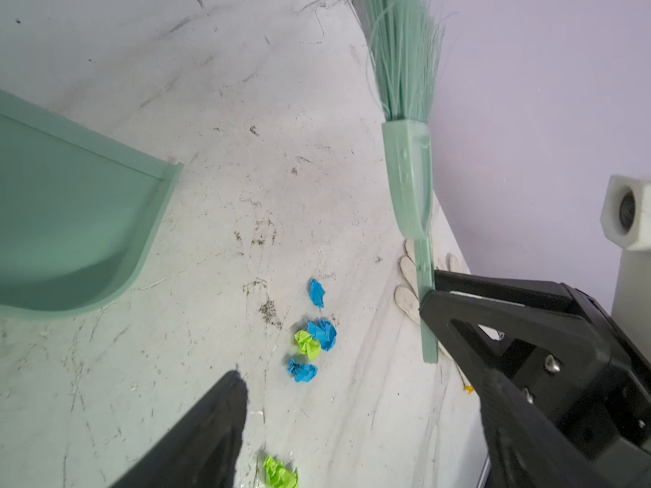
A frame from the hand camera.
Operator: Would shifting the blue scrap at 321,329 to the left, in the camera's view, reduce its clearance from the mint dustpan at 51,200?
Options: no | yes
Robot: yes
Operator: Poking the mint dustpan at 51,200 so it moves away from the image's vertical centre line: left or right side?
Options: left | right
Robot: right
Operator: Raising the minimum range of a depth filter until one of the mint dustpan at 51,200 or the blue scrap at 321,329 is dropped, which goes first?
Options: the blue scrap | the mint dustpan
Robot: the mint dustpan
